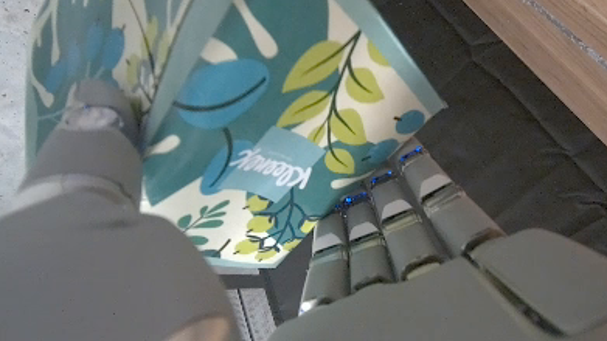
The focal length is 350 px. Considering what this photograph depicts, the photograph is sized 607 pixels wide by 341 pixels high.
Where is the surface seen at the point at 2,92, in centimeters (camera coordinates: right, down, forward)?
(-65.1, -15.1, 90.8)

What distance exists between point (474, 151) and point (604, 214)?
247mm

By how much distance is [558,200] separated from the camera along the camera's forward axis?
54.6 centimetres

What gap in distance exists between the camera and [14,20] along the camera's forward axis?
0.82 m

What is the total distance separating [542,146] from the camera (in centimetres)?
58.3

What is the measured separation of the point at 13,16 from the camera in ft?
2.67

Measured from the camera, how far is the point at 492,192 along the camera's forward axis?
0.62 meters

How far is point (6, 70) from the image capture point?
2.889 feet

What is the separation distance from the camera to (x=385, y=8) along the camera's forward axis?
918 millimetres

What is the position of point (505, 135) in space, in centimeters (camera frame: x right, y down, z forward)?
(39.5, -6.3, 63.3)

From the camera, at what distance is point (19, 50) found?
2.818 feet

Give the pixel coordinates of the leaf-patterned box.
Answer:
[242, 90]
